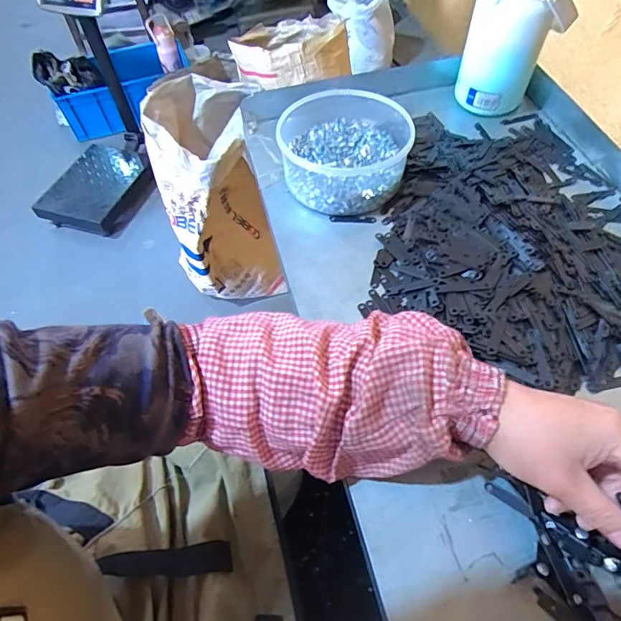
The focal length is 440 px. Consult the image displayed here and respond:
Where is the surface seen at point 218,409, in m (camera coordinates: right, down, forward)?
(-0.067, 0.072, 0.316)

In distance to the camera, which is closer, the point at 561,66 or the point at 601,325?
the point at 601,325

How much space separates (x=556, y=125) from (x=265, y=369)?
523 mm

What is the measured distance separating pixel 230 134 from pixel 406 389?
38.70 inches

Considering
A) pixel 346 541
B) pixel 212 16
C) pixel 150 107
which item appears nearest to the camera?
pixel 346 541

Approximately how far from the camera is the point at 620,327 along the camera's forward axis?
1.293 ft

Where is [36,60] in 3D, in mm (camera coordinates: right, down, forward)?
(-1062, -968, 1693)

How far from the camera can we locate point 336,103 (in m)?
0.526

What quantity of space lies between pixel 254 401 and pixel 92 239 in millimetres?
1589

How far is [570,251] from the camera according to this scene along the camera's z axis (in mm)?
432

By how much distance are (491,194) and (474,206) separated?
31mm

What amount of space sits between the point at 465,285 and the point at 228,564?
40.3 centimetres

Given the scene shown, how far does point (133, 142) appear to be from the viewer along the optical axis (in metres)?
1.816

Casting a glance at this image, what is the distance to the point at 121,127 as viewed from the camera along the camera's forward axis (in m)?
1.914

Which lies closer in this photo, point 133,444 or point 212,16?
point 133,444

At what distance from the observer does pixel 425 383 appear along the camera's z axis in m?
0.282

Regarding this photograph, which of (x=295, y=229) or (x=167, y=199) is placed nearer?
(x=295, y=229)

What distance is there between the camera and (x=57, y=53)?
2183 mm

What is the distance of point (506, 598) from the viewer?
29.5 centimetres

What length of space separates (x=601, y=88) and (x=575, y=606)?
1.556m

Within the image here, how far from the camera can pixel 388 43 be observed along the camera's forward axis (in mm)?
2054

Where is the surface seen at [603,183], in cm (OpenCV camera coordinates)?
(34.0, -14.7, 50.8)

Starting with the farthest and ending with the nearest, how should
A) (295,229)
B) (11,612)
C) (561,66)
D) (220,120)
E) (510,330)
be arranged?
(561,66)
(220,120)
(295,229)
(510,330)
(11,612)
